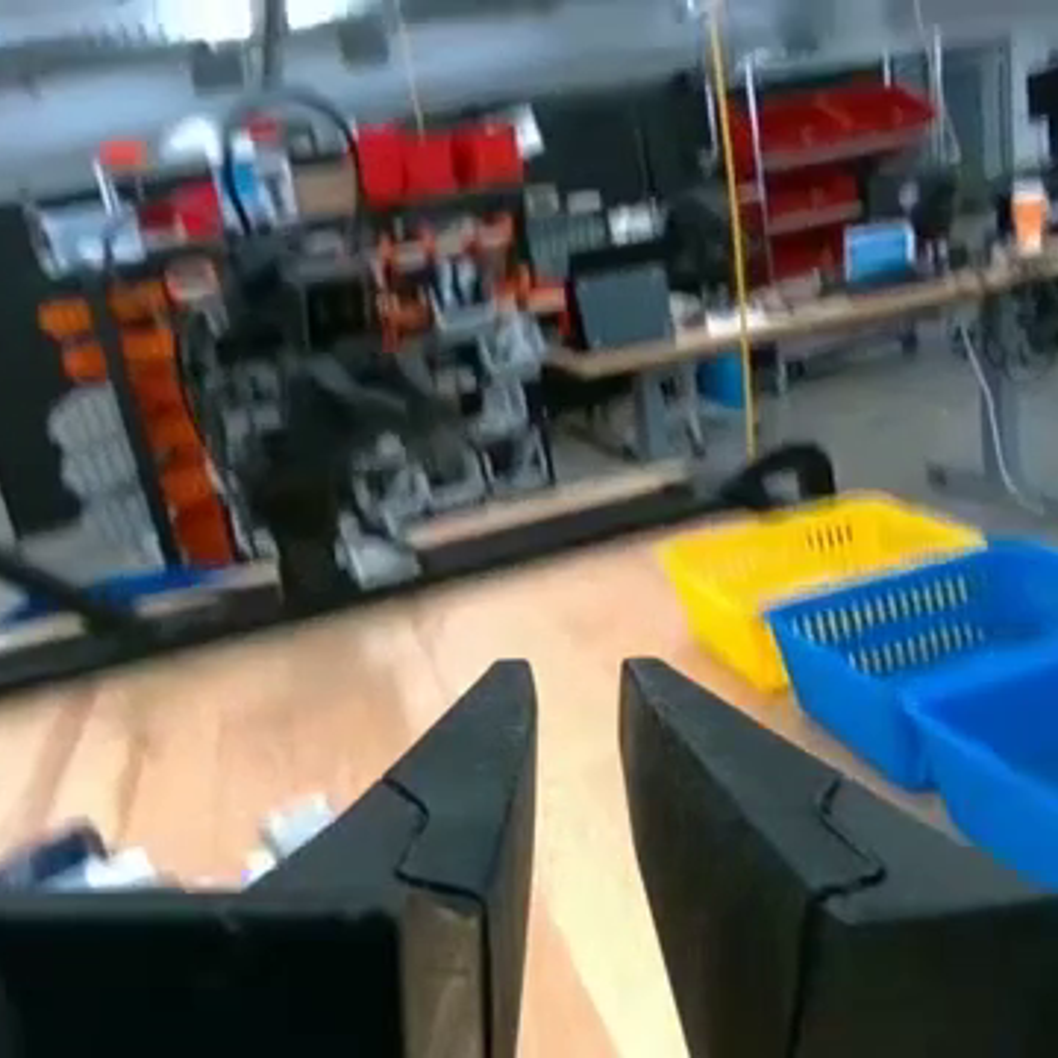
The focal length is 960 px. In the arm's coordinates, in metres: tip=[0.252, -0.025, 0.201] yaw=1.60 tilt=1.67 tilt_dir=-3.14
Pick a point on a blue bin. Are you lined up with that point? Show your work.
Blue bin: pixel (877, 636)
Going straight down, the gripper lands: below the picture
Gap right in the picture ~ 0.166 m
Gap up in the picture ~ 0.364 m
Picture right, in the arm's axes = (cos(yaw), sin(yaw)) = (cos(1.60), sin(1.60)) = (-0.029, 1.000)
Picture up, in the arm's axes = (-sin(yaw), cos(yaw)) = (-1.000, -0.029)
Move = gap right * picture right + gap up * picture up = 0.166 * (-0.029, 1.000) + 0.364 * (-1.000, -0.029) = (-0.369, 0.155) m
New position = tip + move = (0.252, -0.025) + (-0.369, 0.155) = (-0.117, 0.130) m
Length of the move = sqrt((-0.369)**2 + 0.155**2) = 0.400 m
Lined up (within 0.02 m)? 0.400 >= 0.02, so no
